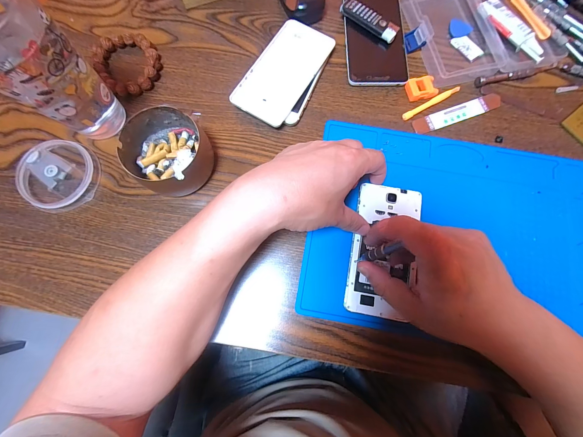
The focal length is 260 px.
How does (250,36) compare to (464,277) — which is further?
(250,36)

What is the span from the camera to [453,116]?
1.057ft

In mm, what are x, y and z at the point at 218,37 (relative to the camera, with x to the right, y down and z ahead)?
(-98, -242, 346)

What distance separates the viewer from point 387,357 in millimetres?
264

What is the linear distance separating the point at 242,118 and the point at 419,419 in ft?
1.79

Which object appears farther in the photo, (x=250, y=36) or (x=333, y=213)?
(x=250, y=36)

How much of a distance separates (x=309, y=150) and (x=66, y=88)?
228mm

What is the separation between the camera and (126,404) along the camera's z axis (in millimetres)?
207

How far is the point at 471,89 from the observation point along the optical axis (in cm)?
33.4

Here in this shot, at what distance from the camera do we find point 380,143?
0.31m

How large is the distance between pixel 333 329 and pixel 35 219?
35.7cm

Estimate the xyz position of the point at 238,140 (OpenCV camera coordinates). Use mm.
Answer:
(-65, -95, 315)

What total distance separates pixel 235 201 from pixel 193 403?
1.508ft

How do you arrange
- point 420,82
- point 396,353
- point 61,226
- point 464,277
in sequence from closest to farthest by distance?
point 464,277 → point 396,353 → point 61,226 → point 420,82

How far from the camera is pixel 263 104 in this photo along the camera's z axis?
1.033ft

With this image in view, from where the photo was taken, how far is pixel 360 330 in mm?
270

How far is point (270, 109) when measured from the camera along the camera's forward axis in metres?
0.31

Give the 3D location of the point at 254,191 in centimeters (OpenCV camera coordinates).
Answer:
(-2.7, -2.0, 19.4)

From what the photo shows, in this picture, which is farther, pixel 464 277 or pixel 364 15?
pixel 364 15

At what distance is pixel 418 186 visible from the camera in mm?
306

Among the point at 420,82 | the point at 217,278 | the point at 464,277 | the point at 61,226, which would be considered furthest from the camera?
the point at 420,82

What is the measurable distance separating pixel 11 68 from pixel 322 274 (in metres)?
0.31

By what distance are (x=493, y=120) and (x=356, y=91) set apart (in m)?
0.17
